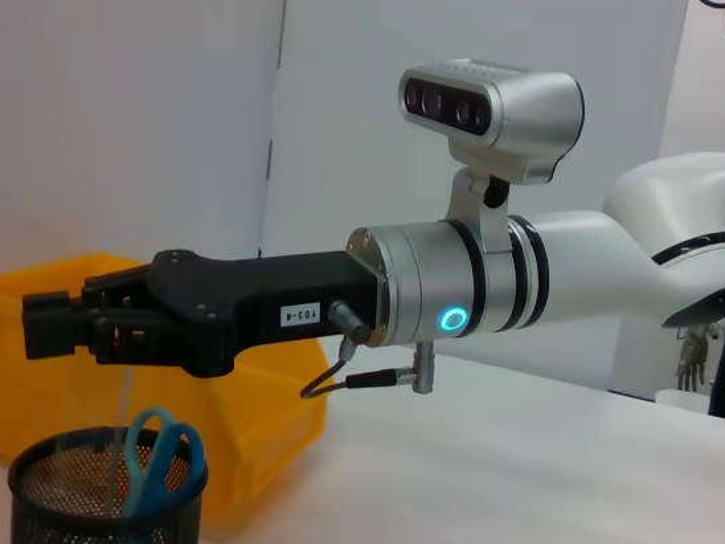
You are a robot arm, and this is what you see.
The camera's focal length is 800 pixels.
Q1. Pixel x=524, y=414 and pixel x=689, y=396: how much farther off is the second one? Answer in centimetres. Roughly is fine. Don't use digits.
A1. One hundred sixty-two centimetres.

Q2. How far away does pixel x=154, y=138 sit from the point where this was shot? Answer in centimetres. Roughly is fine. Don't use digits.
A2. Sixty-nine centimetres.

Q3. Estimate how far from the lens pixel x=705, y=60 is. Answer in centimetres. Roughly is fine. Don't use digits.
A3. Two hundred twenty-eight centimetres.

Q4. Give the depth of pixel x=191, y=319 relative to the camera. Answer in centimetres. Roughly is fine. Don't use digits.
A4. Thirty-four centimetres.

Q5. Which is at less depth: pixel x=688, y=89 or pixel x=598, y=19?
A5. Pixel x=598, y=19.

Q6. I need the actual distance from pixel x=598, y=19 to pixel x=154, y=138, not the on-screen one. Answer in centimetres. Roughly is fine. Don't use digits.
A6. Forty-three centimetres.

